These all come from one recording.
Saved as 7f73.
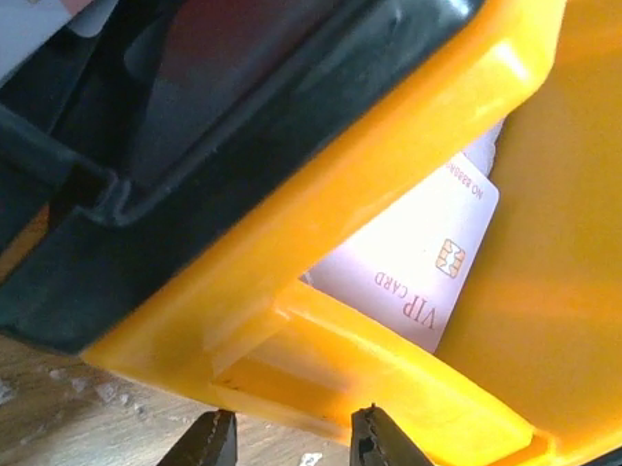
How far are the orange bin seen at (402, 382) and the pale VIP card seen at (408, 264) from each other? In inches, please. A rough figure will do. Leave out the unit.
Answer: 2
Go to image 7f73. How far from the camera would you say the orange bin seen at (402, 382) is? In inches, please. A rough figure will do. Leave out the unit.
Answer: 4
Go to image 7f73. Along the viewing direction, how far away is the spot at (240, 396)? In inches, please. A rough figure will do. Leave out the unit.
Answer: 3
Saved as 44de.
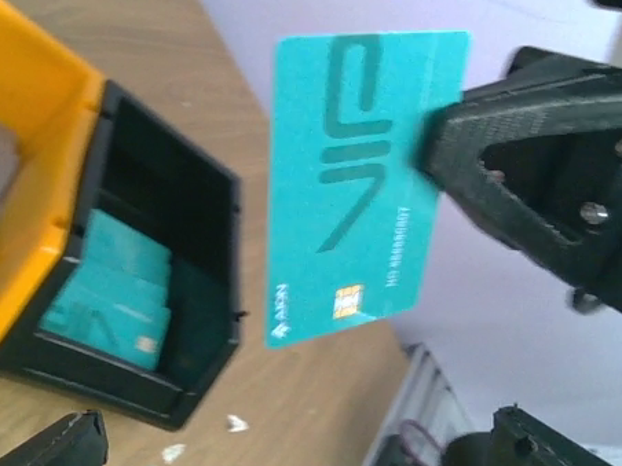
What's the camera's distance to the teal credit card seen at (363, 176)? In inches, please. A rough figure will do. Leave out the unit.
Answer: 6
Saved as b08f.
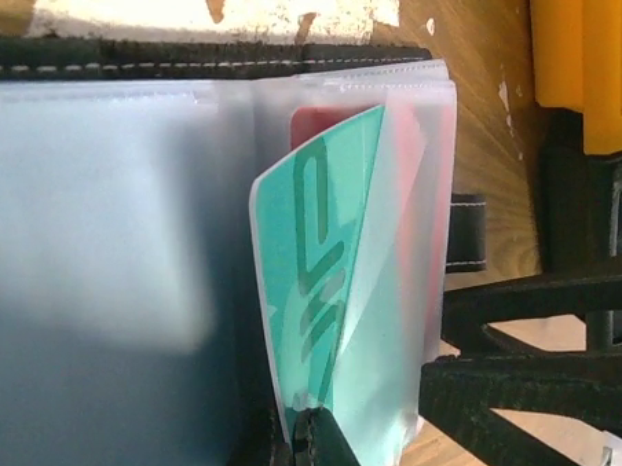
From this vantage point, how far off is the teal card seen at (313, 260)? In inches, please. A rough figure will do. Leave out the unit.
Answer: 3
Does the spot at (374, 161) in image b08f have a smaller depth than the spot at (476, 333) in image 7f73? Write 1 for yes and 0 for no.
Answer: 1
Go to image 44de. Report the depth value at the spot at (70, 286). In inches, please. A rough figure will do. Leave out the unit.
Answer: 12
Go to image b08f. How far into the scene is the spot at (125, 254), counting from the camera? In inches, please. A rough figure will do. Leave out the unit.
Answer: 3
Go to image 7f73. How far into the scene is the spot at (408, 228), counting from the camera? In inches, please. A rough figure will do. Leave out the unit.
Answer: 6
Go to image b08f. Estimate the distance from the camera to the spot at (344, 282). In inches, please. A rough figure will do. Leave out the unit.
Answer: 4
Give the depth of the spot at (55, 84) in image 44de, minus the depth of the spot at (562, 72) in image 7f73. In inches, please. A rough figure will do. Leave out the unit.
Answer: 6
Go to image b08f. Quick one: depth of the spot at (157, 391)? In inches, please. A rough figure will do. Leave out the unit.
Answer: 3
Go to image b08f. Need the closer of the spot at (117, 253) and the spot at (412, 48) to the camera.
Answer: spot at (117, 253)
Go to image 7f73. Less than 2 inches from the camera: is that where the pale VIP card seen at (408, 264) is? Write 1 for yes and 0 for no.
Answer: 0
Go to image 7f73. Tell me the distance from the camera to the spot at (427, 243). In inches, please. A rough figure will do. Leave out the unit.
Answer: 6
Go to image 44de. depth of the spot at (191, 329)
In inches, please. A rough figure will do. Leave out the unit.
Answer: 13
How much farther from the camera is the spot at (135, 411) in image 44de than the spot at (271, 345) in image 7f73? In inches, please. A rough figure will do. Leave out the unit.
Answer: 8
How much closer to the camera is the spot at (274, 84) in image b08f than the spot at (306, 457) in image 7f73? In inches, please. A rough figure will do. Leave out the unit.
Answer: 2
